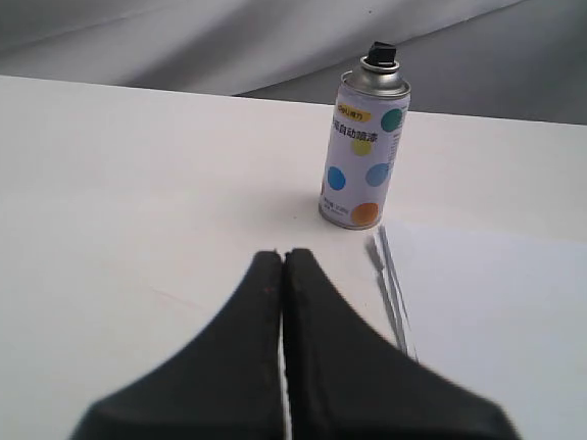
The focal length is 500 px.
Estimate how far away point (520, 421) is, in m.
0.30
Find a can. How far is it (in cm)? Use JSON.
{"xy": [364, 145], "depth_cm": 41.3}
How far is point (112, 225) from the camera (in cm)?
43.2
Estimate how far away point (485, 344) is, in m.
0.35
